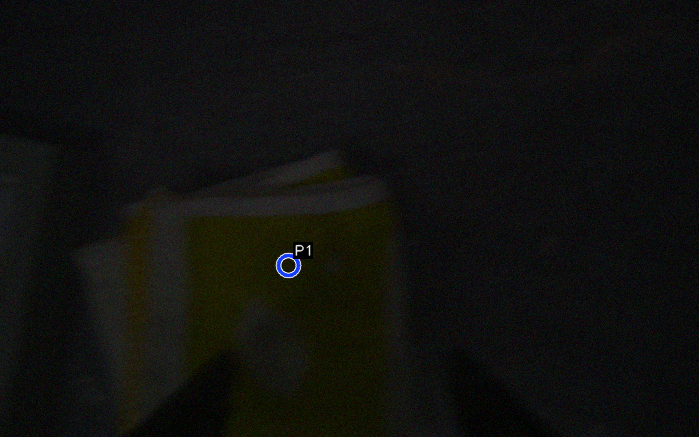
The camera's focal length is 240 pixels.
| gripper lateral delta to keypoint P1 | 2.2 centimeters to the left |
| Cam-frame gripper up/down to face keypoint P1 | up |
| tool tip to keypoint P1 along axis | 1.6 centimeters |
